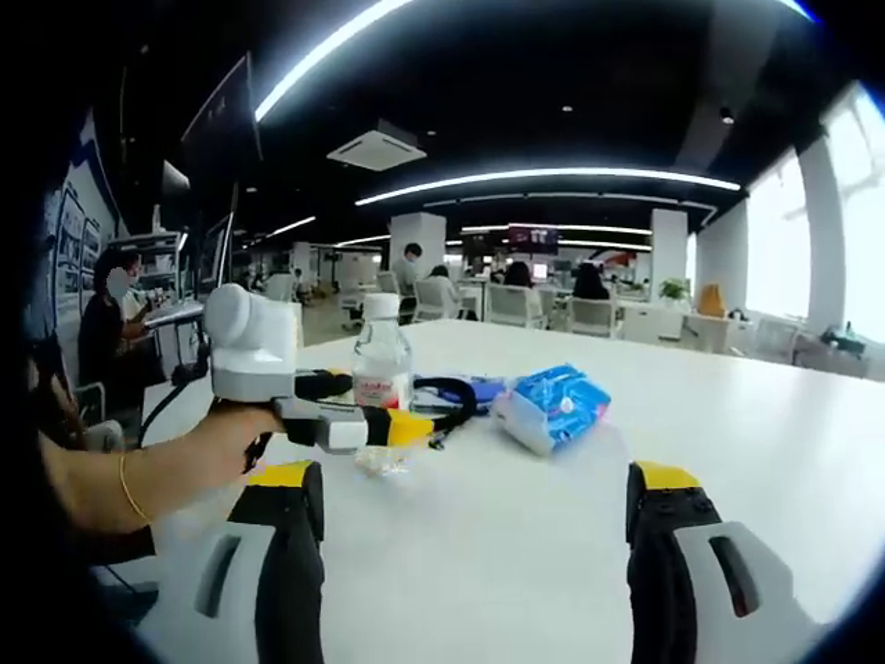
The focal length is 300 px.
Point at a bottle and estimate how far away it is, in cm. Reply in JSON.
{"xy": [382, 352], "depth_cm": 24.0}
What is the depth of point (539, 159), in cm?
373.0
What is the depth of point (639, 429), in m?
0.37
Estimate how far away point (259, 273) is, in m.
4.76
